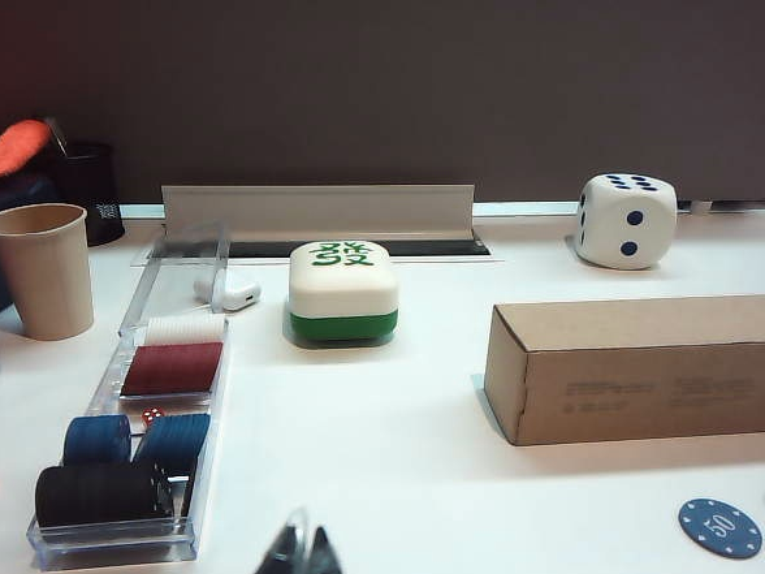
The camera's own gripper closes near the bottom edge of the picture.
Q: How far is the paper cup at <38, 240> from the end effector fingertips?
A: Roughly 0.412 m
Q: Teleop check — nudging the hand 0.1 m forward, would it still be short of the rectangular box at <578, 371>? Return a boolean.
A: True
Q: Would moving the gripper 0.3 m in its pointing direction leave it still before the blue chip at <714, 523>? Return a boolean.
A: False
Q: Left or right: which way must the jaws travel to line up with the rectangular box at <578, 371>?
A: Right
Q: gripper has to go right for the blue chip at <714, 523>? Return a boolean.
A: True
